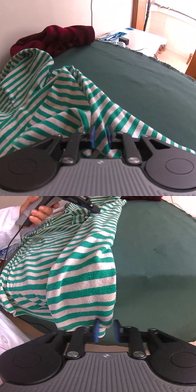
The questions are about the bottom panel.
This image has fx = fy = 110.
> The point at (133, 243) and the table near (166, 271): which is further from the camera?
Of the point at (133, 243) and the table near (166, 271), the one farther from the camera is the point at (133, 243).
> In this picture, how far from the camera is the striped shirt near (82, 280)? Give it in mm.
From where the picture was taken, the striped shirt near (82, 280) is about 130mm away.
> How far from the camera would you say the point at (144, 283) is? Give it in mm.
Along the camera's viewing axis, the point at (144, 283) is 129mm out.
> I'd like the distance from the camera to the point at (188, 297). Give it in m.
The range from the camera to the point at (188, 297) is 0.12m.
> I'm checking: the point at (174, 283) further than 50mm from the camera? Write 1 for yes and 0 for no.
1
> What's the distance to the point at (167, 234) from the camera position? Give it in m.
The point at (167, 234) sits 0.16m from the camera.
